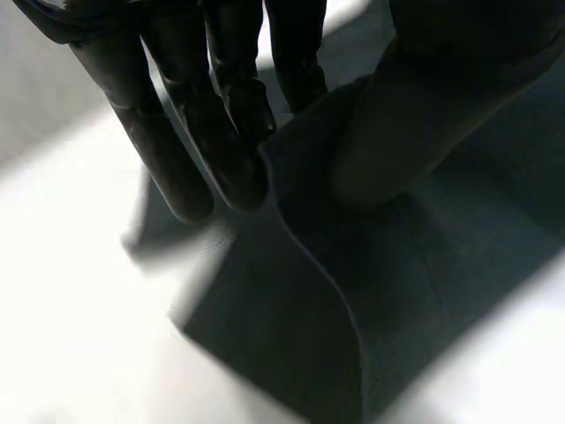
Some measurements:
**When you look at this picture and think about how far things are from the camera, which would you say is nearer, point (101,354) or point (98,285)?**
Point (101,354).

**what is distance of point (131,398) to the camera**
19.5 centimeters.

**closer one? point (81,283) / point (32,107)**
Point (81,283).

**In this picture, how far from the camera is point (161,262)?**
26.9 centimeters.

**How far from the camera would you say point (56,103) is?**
60.4 centimeters.

